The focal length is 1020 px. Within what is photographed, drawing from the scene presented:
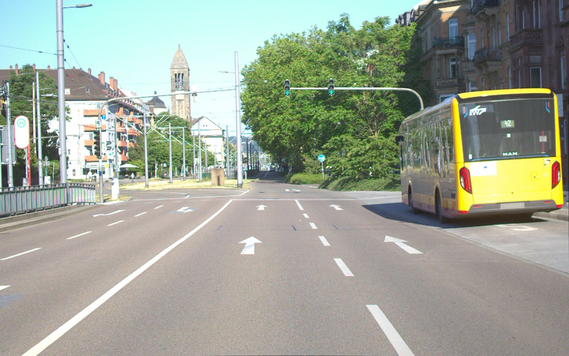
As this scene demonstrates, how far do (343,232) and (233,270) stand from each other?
9189mm

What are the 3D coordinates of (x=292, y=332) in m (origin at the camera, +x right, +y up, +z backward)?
(0.09, -1.45, -9.38)

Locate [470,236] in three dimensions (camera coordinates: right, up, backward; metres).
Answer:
(4.08, -1.35, -21.99)

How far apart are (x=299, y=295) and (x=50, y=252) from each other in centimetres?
947

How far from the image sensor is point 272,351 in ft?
27.8

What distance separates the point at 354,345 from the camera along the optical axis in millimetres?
8594

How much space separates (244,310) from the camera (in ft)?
35.4

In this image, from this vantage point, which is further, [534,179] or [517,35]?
[517,35]

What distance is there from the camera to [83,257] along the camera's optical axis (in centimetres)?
1837

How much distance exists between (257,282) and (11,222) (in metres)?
19.9

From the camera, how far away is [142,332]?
9.45 m

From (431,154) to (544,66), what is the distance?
25.6 metres

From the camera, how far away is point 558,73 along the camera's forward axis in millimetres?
56024

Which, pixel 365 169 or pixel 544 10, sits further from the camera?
pixel 365 169

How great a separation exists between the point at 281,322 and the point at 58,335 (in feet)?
7.02

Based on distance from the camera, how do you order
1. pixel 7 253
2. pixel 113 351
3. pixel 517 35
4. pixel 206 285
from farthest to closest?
pixel 517 35 > pixel 7 253 > pixel 206 285 > pixel 113 351

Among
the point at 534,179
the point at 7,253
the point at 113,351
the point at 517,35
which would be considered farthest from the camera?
the point at 517,35

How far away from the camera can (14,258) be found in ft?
62.5

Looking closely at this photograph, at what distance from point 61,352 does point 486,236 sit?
14.8 meters

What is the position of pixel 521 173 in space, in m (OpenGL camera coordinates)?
(5.62, 0.03, -23.89)

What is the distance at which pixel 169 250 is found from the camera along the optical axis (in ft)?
62.5

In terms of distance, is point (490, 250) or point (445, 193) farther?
point (445, 193)

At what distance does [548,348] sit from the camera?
856 centimetres
